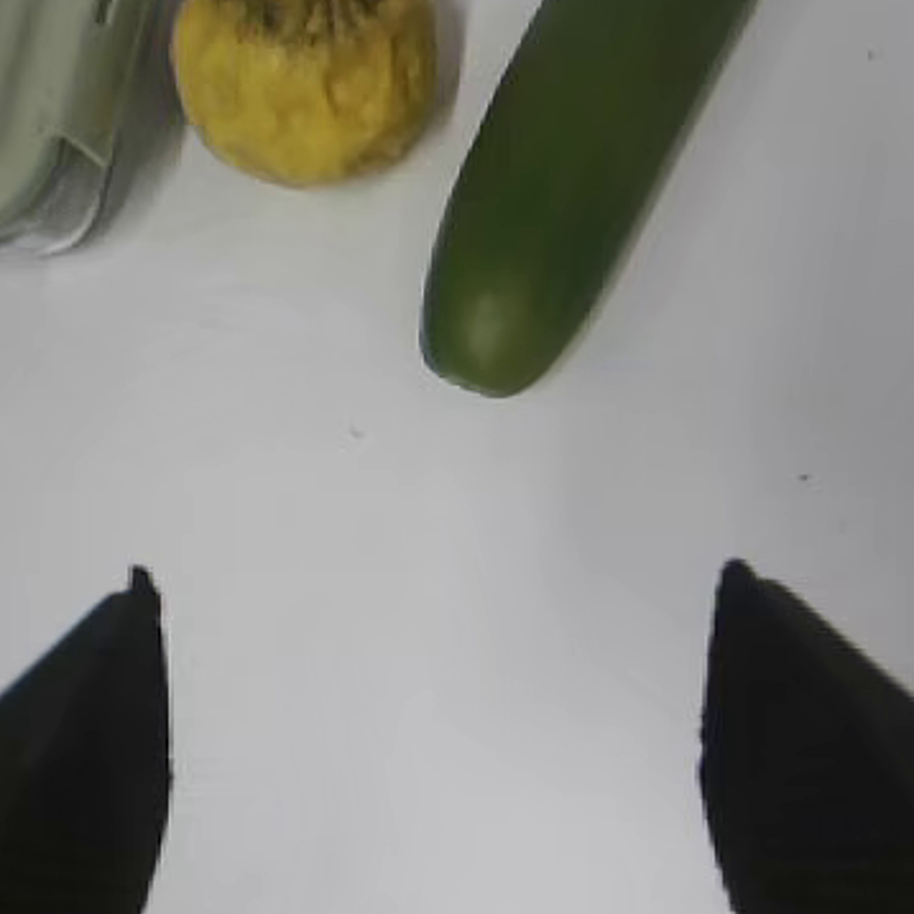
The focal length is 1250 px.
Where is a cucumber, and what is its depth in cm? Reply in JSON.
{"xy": [634, 29], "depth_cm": 30.9}
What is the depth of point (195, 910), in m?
0.313
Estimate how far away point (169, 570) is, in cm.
33.6
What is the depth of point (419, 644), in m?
0.318
